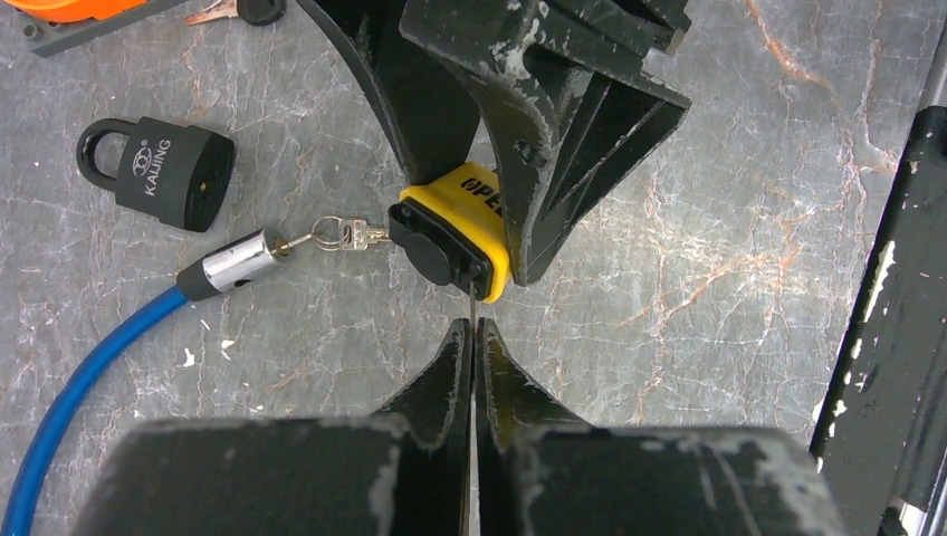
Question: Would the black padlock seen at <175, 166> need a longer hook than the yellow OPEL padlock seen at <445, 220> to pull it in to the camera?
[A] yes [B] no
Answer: A

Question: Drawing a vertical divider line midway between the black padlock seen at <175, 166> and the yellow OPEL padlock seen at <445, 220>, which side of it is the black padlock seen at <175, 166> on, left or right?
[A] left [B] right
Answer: A

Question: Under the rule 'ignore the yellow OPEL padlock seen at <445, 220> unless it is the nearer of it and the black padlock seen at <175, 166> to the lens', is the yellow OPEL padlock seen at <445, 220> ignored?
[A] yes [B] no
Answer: B

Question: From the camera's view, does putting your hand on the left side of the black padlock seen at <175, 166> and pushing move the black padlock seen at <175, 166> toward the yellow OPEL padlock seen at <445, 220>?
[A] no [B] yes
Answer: B

